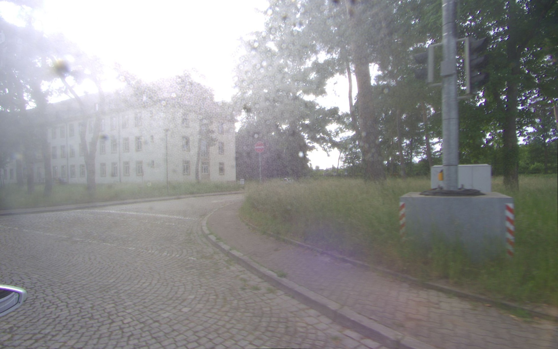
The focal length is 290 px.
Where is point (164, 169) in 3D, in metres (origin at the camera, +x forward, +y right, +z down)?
(40.08, -16.17, -1.44)

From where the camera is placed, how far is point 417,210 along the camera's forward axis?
4.32 metres

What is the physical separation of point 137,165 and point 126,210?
3183cm

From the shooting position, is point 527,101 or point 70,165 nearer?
point 527,101

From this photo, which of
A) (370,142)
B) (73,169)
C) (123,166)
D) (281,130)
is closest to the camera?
(370,142)

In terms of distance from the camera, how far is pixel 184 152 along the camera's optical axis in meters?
43.1

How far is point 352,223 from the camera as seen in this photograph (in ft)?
17.8

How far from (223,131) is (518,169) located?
145ft

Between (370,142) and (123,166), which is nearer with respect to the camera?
(370,142)

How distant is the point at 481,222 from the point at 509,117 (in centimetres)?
1358

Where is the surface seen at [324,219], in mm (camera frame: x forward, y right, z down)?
(6607, 1036, 886)

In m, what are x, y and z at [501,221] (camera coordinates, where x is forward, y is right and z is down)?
(3.82, 2.97, 0.54)

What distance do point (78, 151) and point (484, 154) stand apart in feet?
190

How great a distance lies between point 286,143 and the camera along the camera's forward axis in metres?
20.7

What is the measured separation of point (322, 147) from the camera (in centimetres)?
2029

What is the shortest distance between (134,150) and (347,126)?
112 feet

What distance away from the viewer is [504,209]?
3.79 m

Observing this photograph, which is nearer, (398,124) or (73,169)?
(398,124)

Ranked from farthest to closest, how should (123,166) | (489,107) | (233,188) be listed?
(123,166)
(233,188)
(489,107)

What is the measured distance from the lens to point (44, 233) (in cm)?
822

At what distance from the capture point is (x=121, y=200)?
1945 centimetres

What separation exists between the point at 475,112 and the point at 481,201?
40.2 feet

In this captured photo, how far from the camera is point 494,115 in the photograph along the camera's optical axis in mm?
13646
